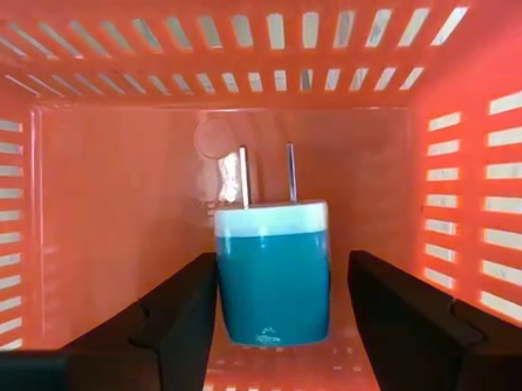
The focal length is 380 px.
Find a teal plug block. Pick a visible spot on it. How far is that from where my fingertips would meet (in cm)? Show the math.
Where the fingertips would meet: pixel (293, 275), depth ≈ 10.9 cm
Teal plug block: pixel (273, 272), depth ≈ 9.3 cm
Ahead = object depth - fingertip depth = 9.3 - 10.9 = -1.6 cm
Right of the fingertips ≈ -0.6 cm
Down from the fingertips ≈ -0.4 cm
Straight-line distance = sqrt(ahead^2 + right^2 + down^2) = sqrt((-1.6)^2 + (-0.6)^2 + (-0.4)^2) = 1.8 cm
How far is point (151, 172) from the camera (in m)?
0.13
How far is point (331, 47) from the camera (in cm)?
9.1
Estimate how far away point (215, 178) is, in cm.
12.6
